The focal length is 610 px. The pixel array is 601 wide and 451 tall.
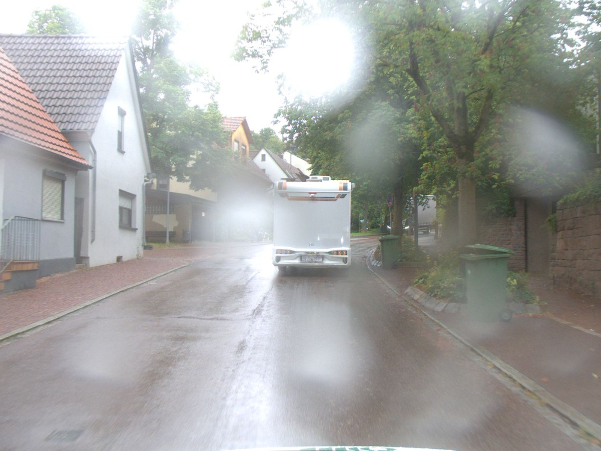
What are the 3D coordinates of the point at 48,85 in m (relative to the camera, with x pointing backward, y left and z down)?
(-18.63, 7.65, -4.06)

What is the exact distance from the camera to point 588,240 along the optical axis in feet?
40.6

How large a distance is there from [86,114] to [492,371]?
14.6 m

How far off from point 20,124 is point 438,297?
10.2 m

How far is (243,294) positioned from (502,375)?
7.06 meters

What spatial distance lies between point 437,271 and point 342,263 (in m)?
4.52

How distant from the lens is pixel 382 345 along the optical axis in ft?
25.1

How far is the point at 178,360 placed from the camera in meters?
6.74

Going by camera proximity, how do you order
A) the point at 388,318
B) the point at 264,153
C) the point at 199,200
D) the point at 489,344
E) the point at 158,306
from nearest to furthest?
the point at 489,344
the point at 388,318
the point at 158,306
the point at 199,200
the point at 264,153

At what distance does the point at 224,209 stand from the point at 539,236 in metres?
26.3

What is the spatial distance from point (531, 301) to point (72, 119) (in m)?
13.4

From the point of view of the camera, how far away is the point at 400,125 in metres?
20.4

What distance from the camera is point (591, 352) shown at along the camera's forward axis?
703 centimetres

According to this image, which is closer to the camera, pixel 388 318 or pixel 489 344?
pixel 489 344

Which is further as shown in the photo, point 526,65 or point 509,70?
point 509,70

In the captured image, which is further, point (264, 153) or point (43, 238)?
point (264, 153)

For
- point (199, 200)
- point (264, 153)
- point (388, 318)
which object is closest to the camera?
point (388, 318)

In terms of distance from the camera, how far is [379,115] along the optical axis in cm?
1766

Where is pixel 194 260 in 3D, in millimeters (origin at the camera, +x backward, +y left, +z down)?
(-23009, 4004, 1265)

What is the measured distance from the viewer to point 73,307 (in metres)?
10.7

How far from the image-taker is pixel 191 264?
21.2 metres

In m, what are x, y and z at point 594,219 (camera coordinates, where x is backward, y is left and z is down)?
(-12.03, -5.91, -0.12)

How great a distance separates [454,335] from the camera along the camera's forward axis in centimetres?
843
